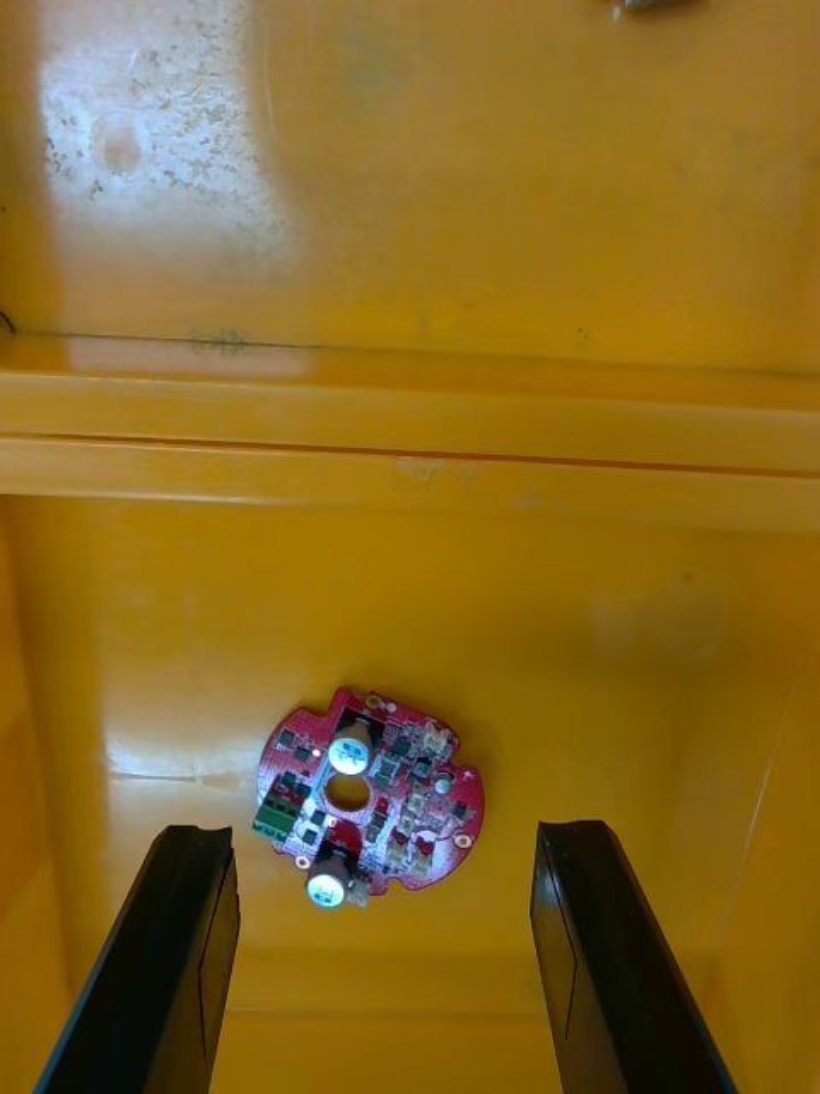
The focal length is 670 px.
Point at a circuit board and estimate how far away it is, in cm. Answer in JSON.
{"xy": [402, 799], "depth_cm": 26.4}
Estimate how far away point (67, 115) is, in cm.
19.9
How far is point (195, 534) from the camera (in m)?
0.24
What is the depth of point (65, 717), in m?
0.27
